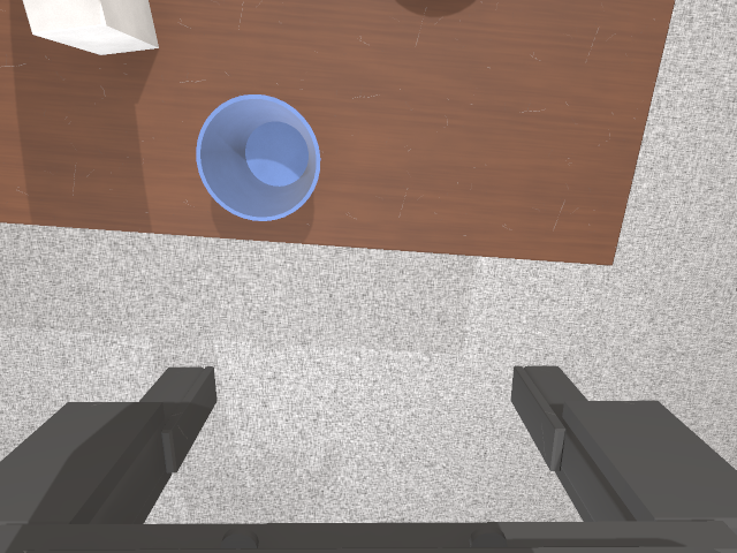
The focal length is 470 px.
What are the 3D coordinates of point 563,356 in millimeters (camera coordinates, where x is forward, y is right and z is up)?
(1500, 617, -253)

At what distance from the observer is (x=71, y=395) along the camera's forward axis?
1.488 meters

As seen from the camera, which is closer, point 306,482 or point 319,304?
point 319,304

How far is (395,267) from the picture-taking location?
139.8 centimetres

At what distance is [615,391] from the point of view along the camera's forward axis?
1.543m

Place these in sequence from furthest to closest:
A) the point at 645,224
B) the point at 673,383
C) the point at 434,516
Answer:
the point at 434,516 > the point at 673,383 > the point at 645,224

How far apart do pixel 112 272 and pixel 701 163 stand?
1709 millimetres

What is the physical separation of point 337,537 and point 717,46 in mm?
1630

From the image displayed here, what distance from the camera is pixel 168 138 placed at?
42.6cm

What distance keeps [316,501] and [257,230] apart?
4.722 ft

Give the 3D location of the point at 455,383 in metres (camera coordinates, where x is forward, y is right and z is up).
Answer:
(1.516, 0.278, -0.340)

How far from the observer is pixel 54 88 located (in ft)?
1.349

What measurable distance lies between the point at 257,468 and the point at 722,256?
5.253 feet

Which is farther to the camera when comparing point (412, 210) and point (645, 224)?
point (645, 224)

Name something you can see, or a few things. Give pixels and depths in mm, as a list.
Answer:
- cup [258, 157]: 429 mm

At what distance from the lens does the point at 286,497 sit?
1625 millimetres

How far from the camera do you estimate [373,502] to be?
5.392 feet

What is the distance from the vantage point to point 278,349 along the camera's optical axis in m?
1.464
